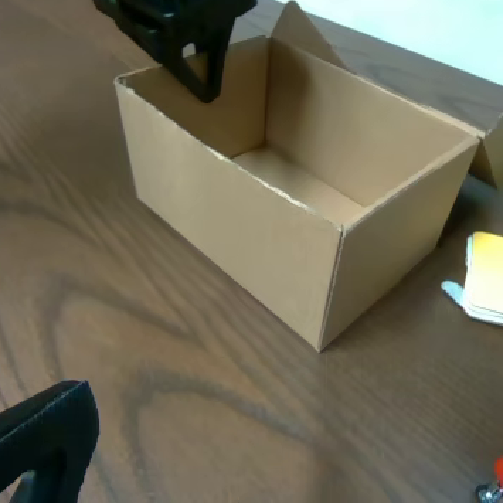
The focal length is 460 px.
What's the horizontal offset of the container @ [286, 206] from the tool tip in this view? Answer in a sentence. To be in line with the container @ [286, 206], the fingertips should slide 1.3 cm left.
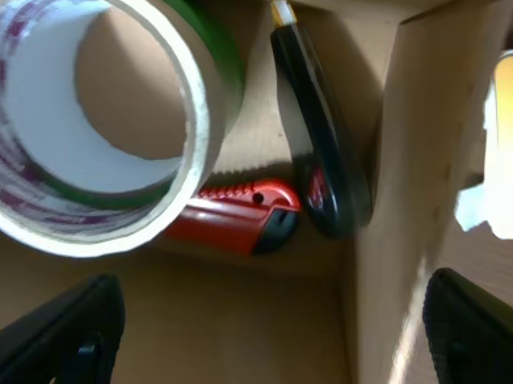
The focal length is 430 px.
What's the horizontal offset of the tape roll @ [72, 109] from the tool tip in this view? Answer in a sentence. To be in line with the tape roll @ [72, 109], the fingertips should slide 9.4 cm left.
